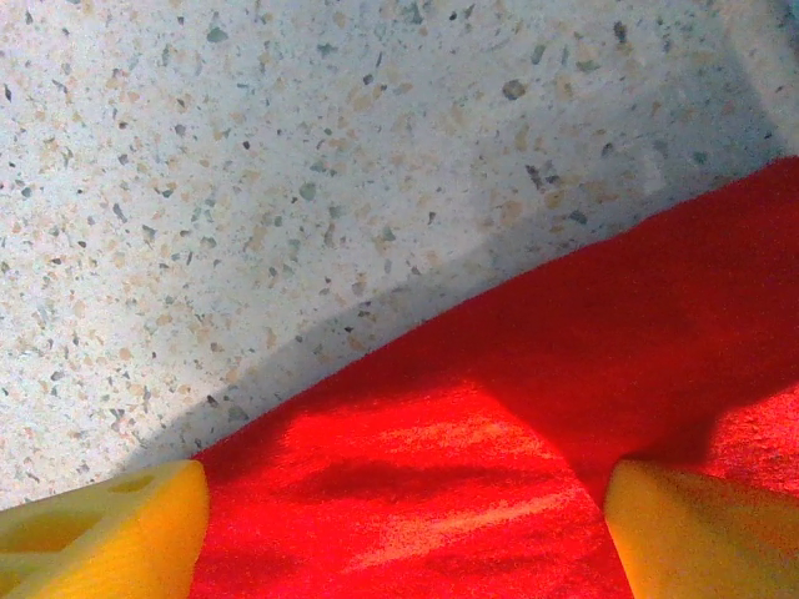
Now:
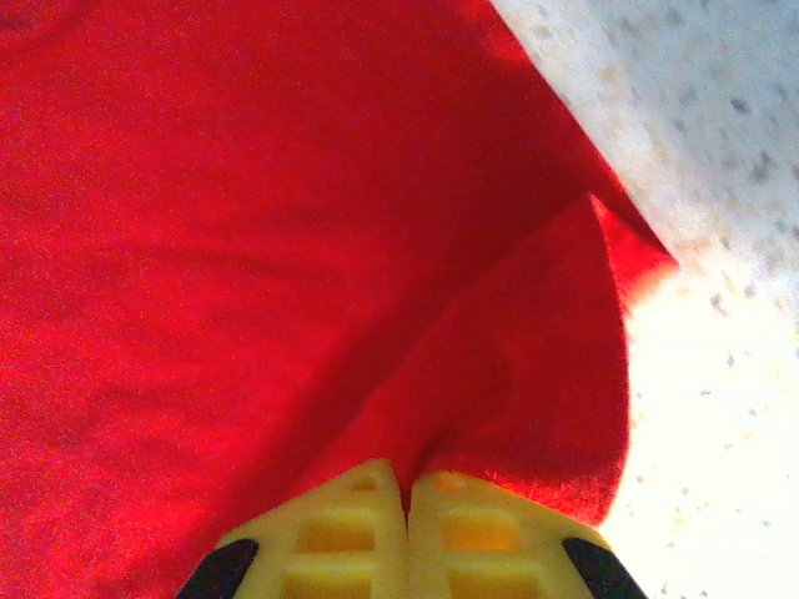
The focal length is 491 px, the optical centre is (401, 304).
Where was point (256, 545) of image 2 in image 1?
on the gripper
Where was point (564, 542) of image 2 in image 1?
on the gripper
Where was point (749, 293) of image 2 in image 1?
out of view
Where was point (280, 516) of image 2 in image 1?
on the gripper
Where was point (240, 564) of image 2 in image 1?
on the gripper
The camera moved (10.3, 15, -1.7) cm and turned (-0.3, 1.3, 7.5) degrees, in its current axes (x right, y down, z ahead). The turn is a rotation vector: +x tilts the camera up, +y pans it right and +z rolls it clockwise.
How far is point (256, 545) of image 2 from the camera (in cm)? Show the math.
In image 1: it moves with the camera, so can't triangulate
Estimated depth ≈ 6.2 cm
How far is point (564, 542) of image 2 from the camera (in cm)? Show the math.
In image 1: it moves with the camera, so can't triangulate
Estimated depth ≈ 6.2 cm
